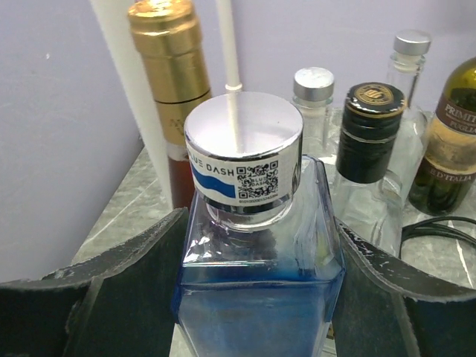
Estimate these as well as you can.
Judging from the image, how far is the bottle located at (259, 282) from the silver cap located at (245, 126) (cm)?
4.6 cm

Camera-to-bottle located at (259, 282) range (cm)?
9.6 cm

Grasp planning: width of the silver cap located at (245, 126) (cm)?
3.2 cm

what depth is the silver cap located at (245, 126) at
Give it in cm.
9.2 cm

